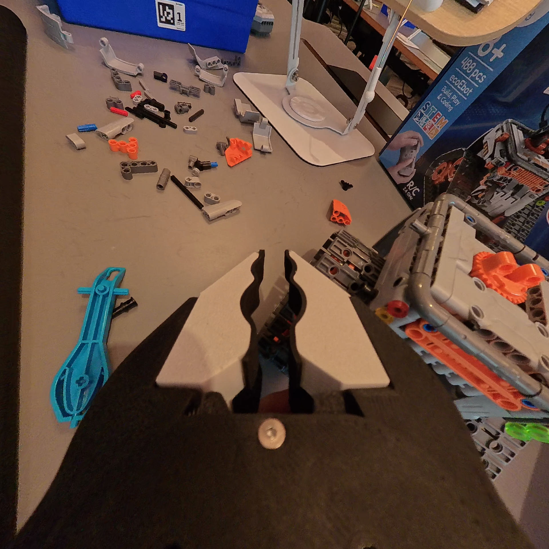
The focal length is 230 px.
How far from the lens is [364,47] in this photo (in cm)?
202.4

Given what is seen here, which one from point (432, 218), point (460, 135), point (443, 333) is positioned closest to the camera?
point (443, 333)

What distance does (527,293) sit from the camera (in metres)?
0.120

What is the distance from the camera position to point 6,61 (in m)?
0.220

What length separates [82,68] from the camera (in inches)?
10.67

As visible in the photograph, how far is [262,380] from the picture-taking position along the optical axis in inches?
6.51

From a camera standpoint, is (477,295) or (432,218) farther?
(432,218)

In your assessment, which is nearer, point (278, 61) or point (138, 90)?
point (138, 90)

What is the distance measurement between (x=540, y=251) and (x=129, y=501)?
34.4 cm

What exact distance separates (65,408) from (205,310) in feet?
0.353

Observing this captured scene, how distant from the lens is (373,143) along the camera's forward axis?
405 mm

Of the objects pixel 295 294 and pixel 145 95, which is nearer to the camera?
pixel 295 294

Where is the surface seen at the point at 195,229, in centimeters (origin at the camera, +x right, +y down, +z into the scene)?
(-7.2, -4.1, 21.1)

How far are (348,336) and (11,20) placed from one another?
464mm

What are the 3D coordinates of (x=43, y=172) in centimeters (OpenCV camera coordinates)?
(-19.3, -8.5, 19.2)

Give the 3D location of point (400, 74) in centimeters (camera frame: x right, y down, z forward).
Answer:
(90.8, -144.3, 166.4)

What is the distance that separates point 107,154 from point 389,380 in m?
0.287

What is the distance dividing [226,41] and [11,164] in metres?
0.400

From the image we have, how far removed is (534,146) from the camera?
8.74 inches

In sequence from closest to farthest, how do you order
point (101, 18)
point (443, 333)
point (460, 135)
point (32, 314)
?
point (443, 333)
point (32, 314)
point (460, 135)
point (101, 18)

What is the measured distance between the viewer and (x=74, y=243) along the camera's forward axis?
0.172 metres

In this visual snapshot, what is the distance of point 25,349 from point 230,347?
0.148m

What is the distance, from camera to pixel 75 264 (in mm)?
165
